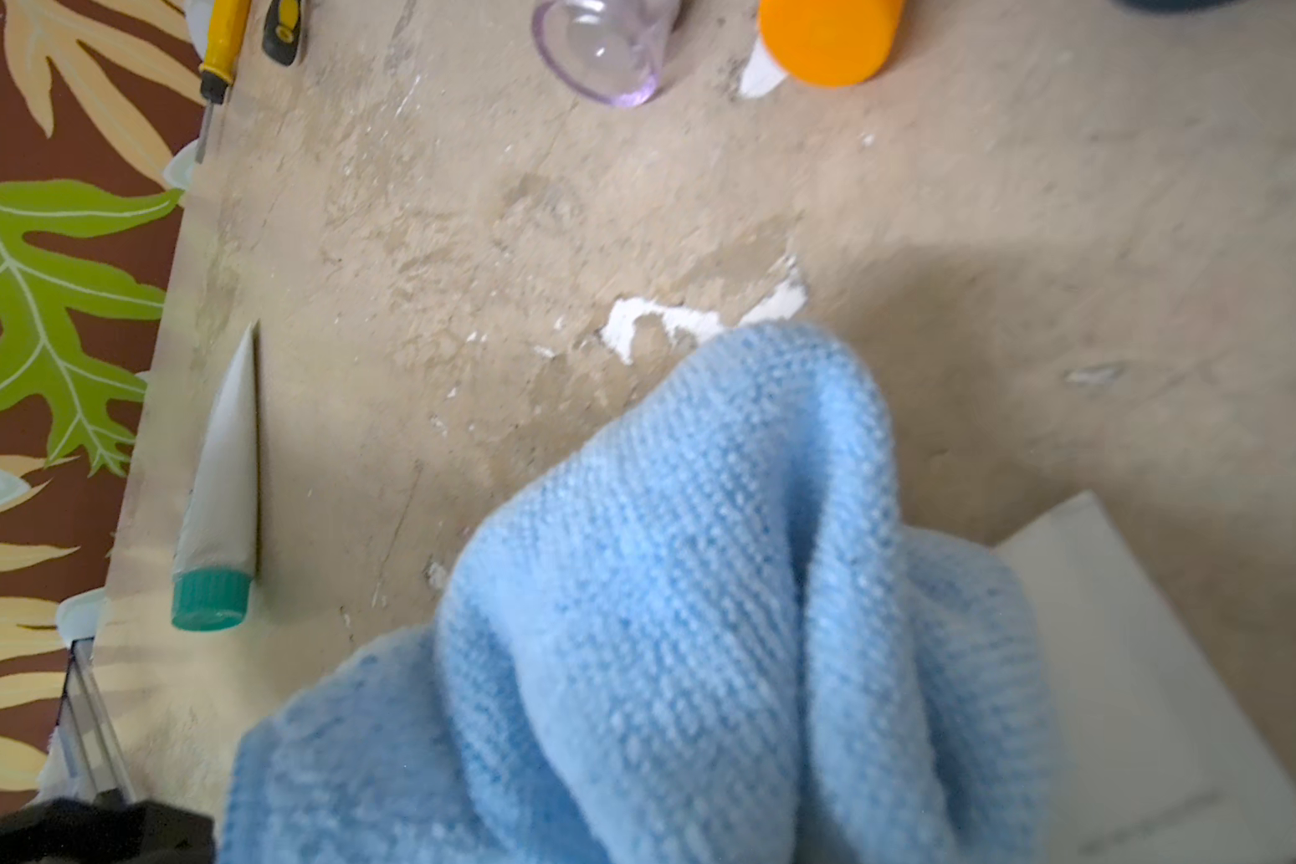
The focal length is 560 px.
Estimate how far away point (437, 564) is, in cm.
19.7
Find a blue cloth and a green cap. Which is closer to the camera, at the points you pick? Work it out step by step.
Blue cloth: at (672, 633), depth ≈ 7.0 cm
Green cap: at (209, 591), depth ≈ 25.9 cm
Comparison: 7.0 < 25.9
Closer: blue cloth
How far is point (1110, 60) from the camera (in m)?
0.10
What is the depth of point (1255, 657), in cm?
7.9
